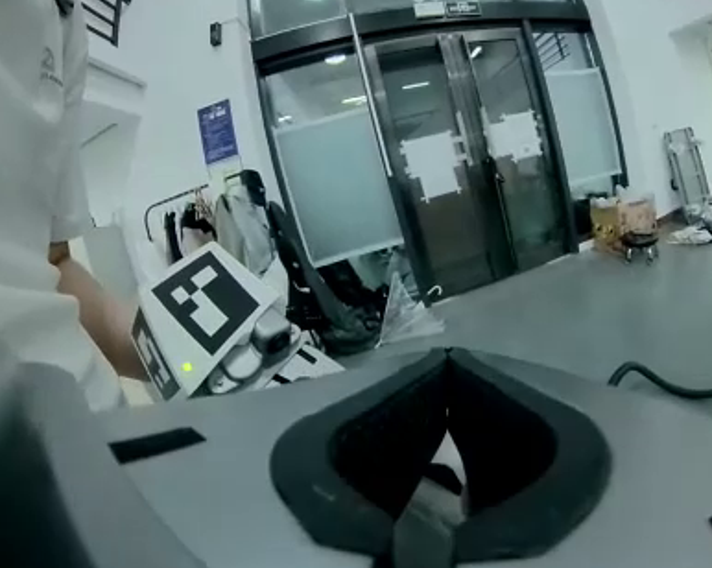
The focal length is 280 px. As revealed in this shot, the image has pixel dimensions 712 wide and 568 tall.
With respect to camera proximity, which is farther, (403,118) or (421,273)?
(421,273)

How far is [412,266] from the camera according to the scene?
8.129 ft

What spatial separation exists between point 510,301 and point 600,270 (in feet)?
2.952

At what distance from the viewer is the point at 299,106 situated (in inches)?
85.89

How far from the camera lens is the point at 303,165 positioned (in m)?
2.322

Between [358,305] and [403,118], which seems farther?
[358,305]

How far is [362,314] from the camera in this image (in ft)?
8.466

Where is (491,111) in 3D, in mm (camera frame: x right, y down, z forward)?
(1144, -1516, 1943)

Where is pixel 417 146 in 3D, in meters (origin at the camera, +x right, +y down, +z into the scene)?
(0.483, -1.158, 2.138)

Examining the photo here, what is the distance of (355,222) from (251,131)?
1108 millimetres

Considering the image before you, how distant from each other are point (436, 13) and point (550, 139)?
5.333ft

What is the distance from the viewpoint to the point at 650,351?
39.26 inches

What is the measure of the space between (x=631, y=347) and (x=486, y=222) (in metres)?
1.593

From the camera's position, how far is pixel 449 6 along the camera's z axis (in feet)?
5.217

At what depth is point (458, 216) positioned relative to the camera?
231.2 centimetres

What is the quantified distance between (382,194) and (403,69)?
113.7 centimetres

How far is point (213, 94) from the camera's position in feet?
6.214

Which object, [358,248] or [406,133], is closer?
[406,133]

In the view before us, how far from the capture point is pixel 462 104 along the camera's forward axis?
195.7 cm

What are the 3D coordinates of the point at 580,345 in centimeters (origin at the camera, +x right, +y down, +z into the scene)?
(126.8, 44.8, 133.5)

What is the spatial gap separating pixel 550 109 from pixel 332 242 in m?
2.432
